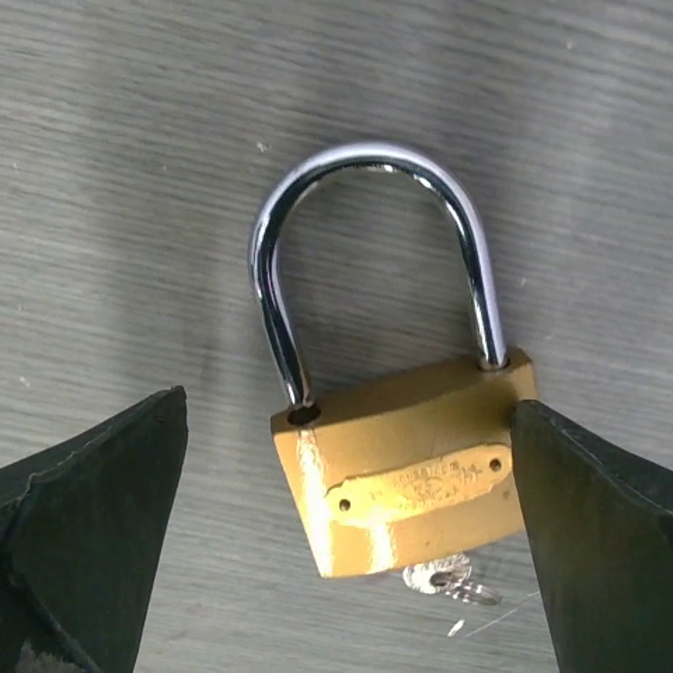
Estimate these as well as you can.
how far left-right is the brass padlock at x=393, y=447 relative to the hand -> I'd say 1.3 centimeters right.
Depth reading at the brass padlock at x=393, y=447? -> It's 15.0 centimeters away.
